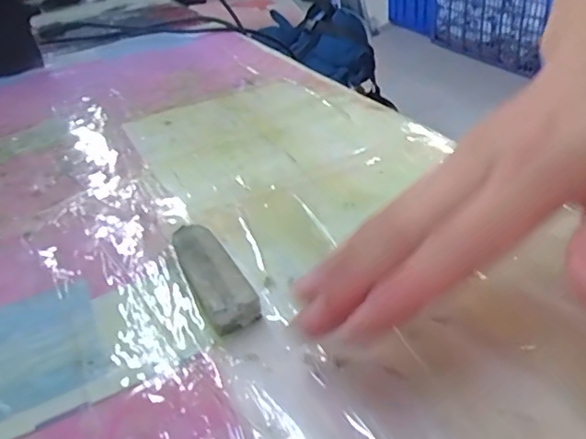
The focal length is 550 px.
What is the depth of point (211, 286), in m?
0.24
